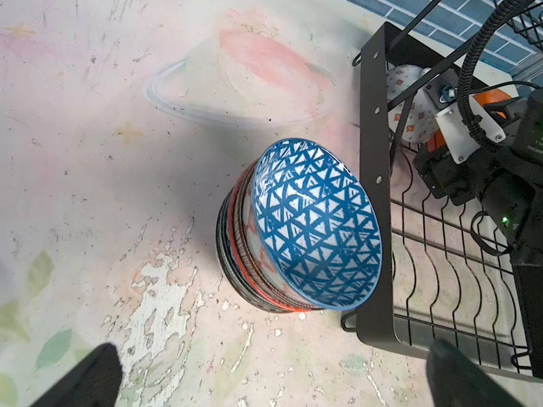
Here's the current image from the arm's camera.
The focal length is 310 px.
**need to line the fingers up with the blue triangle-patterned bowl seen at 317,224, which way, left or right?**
right

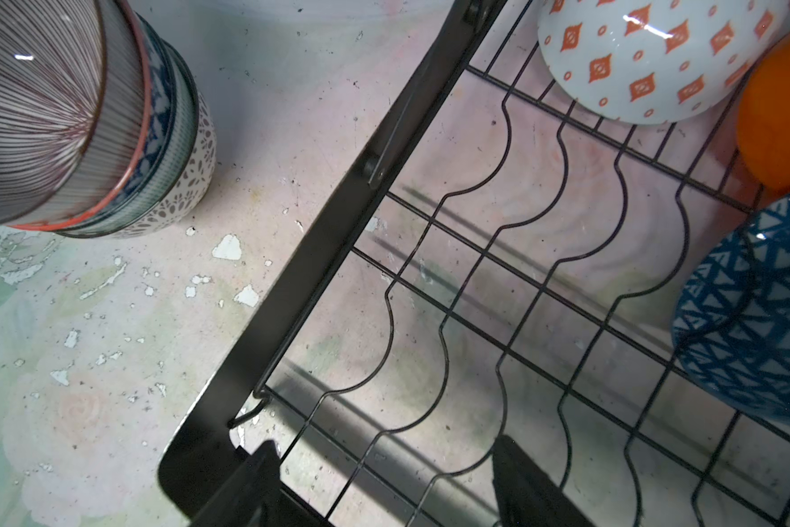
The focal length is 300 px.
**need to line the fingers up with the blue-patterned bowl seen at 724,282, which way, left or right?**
right

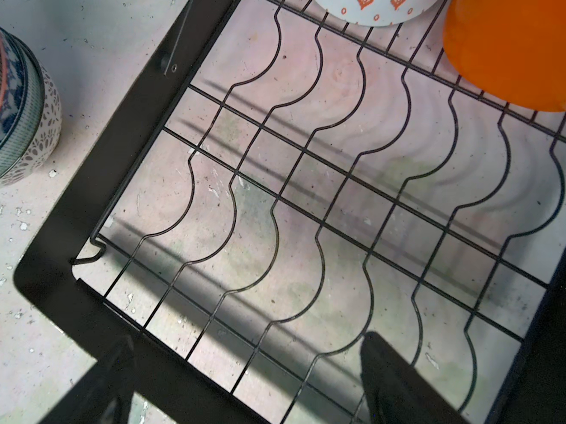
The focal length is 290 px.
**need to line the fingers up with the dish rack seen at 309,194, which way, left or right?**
right

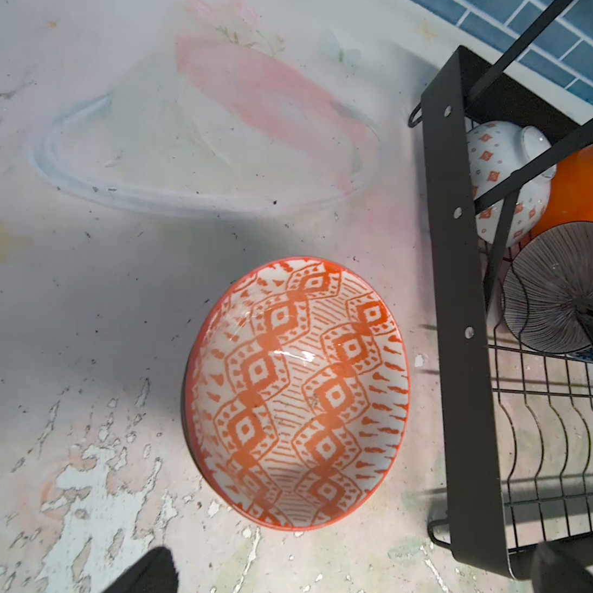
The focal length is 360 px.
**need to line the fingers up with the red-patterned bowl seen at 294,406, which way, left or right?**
left

